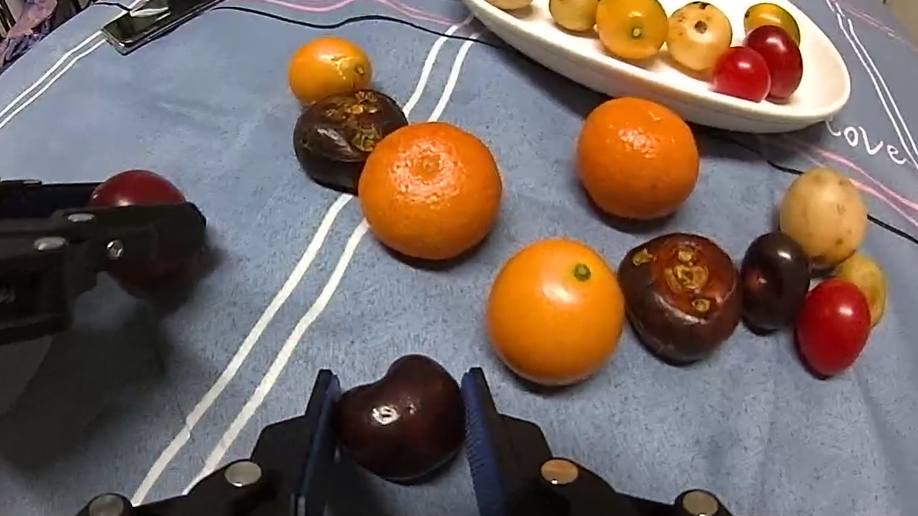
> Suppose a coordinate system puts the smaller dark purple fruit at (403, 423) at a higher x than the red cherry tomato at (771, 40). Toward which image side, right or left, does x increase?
Left
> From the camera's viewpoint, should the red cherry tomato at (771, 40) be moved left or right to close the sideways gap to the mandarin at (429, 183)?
Left
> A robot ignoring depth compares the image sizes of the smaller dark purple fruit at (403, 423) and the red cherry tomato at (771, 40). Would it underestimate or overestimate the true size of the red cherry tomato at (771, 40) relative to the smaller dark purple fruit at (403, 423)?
Underestimate
